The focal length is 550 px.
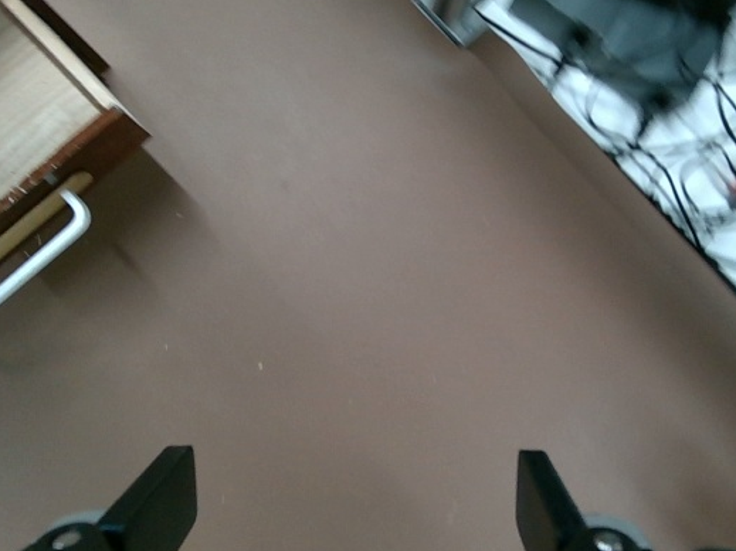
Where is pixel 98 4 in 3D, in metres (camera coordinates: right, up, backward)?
(-0.304, 0.307, -0.626)

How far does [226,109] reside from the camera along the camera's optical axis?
62.5 cm

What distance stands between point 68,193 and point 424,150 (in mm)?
362

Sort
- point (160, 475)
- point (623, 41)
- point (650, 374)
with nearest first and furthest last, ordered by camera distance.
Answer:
point (160, 475), point (623, 41), point (650, 374)

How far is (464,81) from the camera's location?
0.64 metres

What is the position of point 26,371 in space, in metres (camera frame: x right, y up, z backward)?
(-0.362, -0.102, -0.600)

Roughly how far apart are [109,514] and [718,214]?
70.9cm

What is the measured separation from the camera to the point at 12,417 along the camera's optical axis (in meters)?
0.60

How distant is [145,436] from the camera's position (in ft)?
1.97

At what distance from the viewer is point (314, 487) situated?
1.978 ft

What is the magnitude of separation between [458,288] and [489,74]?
0.26 meters

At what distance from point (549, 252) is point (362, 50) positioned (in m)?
0.32

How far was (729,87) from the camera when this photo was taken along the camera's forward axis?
2.068 feet

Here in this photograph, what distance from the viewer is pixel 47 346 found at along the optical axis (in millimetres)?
602

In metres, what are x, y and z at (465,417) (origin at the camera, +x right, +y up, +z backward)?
(0.110, -0.159, -0.613)

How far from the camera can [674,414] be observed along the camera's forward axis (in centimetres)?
62.1

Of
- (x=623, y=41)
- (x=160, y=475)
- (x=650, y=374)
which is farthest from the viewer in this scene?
(x=650, y=374)

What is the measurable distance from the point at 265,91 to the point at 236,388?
335 millimetres

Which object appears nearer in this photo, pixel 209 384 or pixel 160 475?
pixel 160 475

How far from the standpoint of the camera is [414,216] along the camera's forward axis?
0.62 m

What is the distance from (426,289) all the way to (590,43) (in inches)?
13.18

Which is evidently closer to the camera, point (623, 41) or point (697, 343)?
point (623, 41)

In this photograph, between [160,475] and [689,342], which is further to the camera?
[689,342]
